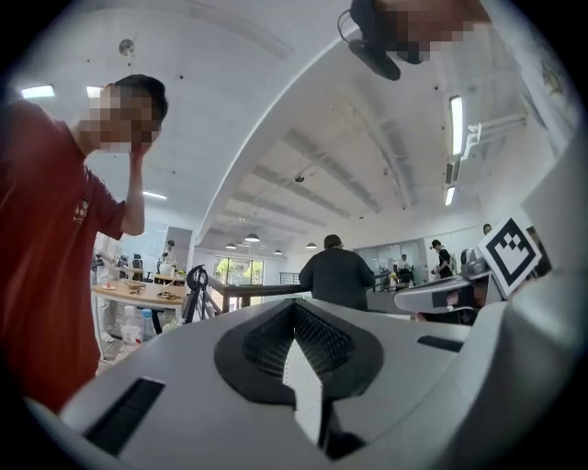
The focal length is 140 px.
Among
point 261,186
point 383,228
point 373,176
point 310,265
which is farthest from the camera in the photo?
point 383,228

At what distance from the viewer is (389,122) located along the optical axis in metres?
1.731

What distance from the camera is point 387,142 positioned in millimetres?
2158

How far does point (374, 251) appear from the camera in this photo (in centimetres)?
546.2

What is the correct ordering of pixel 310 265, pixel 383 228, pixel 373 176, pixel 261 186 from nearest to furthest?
1. pixel 310 265
2. pixel 373 176
3. pixel 261 186
4. pixel 383 228

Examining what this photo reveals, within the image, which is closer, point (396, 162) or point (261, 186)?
point (396, 162)

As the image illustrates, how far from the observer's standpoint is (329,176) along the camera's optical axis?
377.9 centimetres

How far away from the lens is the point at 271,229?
7.224m

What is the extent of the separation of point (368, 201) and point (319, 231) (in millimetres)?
3166

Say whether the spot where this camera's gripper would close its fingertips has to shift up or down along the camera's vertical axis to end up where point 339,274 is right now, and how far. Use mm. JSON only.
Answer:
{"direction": "down", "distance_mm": 303}

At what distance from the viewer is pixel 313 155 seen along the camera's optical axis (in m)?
2.849

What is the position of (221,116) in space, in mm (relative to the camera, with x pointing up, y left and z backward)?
(2079, 1266, -1878)

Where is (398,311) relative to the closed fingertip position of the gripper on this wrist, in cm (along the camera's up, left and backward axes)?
(-69.5, -98.0, -89.7)

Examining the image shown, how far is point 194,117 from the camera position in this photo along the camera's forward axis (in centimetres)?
178.9

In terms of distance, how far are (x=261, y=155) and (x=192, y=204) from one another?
4473mm

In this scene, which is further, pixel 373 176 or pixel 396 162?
pixel 373 176

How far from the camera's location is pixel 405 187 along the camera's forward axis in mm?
3413

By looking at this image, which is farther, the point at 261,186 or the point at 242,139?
the point at 261,186

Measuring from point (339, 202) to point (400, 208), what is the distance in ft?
8.416

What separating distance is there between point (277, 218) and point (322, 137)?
4.180 meters

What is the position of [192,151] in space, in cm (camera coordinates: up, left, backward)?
(189.0, 235.5, -256.0)

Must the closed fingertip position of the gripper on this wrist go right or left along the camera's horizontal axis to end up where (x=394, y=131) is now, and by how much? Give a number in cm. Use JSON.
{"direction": "right", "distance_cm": 187.1}

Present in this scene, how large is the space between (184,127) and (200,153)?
77.7 cm

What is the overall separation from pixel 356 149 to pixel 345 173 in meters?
0.855

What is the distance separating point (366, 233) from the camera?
18.498 ft

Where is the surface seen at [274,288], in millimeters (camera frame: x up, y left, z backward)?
(-477, 156, -1109)

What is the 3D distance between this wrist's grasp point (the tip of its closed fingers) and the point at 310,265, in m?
1.199
